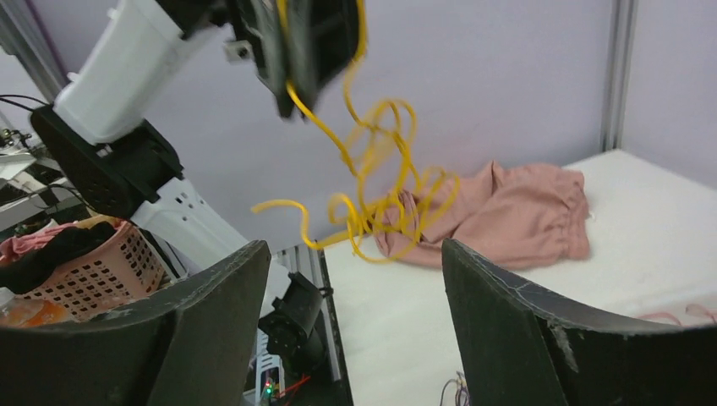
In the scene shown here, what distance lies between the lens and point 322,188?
77.7cm

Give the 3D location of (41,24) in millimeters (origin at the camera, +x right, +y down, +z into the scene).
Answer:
(-482, -275, 554)

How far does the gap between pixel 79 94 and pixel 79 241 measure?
500 millimetres

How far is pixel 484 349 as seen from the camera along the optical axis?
9.9 cm

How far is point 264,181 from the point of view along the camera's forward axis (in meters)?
0.745

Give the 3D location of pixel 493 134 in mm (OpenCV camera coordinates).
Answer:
(298, -151, 794)

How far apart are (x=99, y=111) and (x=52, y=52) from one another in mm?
361

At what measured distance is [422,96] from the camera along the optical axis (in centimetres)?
72.3

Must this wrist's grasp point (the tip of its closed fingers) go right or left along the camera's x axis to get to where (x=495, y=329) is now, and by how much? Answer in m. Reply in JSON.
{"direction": "right", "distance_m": 0.036}

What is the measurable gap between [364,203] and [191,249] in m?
0.443

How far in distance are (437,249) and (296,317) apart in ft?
1.035

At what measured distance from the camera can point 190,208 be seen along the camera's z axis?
42.3 centimetres

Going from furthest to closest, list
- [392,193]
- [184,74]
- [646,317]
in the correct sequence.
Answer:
[392,193], [184,74], [646,317]

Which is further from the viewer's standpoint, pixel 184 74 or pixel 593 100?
pixel 593 100

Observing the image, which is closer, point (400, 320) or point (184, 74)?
point (400, 320)

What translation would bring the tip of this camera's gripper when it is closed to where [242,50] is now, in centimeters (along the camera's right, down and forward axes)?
(-6.2, -10.3, 5.4)

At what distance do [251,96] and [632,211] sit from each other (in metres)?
0.715

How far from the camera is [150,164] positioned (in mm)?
404

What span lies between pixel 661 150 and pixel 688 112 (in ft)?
0.311

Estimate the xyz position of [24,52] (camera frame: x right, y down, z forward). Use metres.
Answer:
(-0.498, -0.227, 0.545)

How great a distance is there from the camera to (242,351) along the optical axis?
114mm

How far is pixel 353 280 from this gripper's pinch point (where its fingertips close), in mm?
551

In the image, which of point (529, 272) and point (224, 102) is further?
point (224, 102)

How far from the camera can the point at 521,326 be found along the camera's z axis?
77 mm

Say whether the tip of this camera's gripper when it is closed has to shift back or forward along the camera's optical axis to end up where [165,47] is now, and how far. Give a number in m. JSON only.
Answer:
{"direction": "forward", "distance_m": 0.145}

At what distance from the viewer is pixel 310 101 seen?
0.138 m

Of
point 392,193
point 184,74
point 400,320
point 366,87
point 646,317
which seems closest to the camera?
point 646,317
